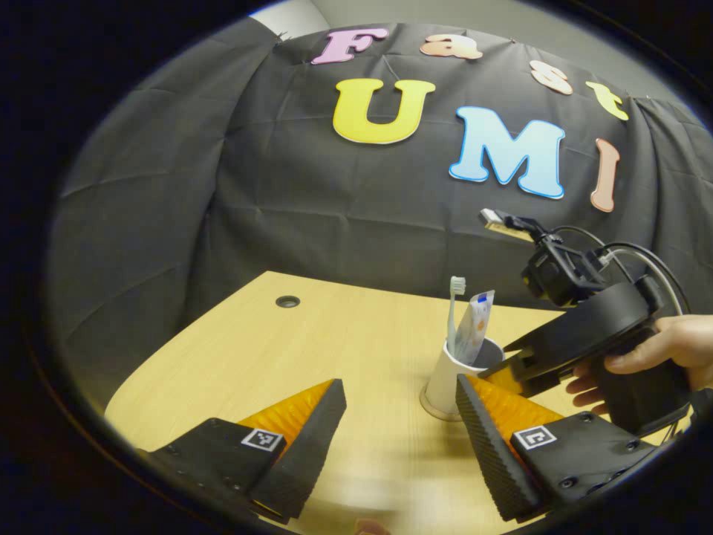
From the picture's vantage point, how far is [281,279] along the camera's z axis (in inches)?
27.26

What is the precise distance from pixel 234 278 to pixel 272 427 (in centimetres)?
91.8

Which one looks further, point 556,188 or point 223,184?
point 223,184

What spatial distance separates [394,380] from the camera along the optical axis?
33.5cm

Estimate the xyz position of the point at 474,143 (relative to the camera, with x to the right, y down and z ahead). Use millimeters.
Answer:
(368, -477, 619)

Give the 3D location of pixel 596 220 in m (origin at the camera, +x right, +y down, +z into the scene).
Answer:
(0.877, -0.216, 0.522)

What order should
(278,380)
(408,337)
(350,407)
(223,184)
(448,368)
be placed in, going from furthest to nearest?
1. (223,184)
2. (408,337)
3. (278,380)
4. (350,407)
5. (448,368)

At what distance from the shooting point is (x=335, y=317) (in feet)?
1.703

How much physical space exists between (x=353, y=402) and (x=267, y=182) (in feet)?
2.657

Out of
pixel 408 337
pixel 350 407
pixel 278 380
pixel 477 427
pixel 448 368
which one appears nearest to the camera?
pixel 477 427

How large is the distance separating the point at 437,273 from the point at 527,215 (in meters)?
0.391

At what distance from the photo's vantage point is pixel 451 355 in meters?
0.274

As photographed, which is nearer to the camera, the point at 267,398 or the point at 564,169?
the point at 267,398

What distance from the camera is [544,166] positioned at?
55.0cm

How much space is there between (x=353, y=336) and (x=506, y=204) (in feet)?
2.151

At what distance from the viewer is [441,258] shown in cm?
73.9

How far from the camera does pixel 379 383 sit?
1.074 ft

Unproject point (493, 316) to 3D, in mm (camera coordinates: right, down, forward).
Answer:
(372, 156, 560)

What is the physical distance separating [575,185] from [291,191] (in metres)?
1.023

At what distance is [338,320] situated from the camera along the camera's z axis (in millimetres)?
506

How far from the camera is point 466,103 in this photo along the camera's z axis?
0.583 m

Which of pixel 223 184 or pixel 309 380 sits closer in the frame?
pixel 309 380

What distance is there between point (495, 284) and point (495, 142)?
0.572 meters
